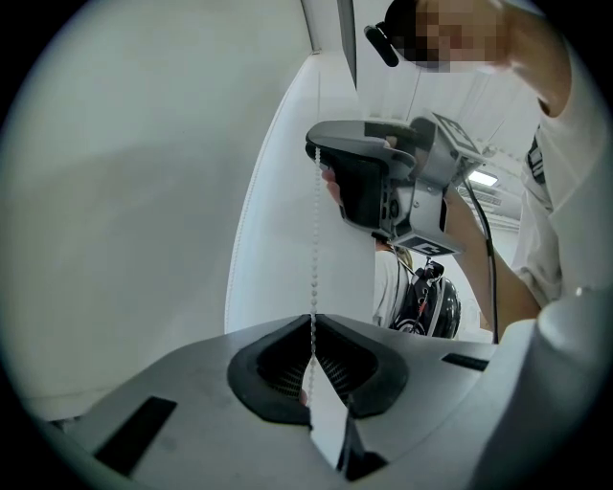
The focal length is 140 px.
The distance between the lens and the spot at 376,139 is 10.0 cm.
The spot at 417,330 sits 40.9 cm from the camera.
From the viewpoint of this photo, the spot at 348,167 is 13.5 cm away.
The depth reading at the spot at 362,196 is 14.1 cm.
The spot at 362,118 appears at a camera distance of 24.2 cm.
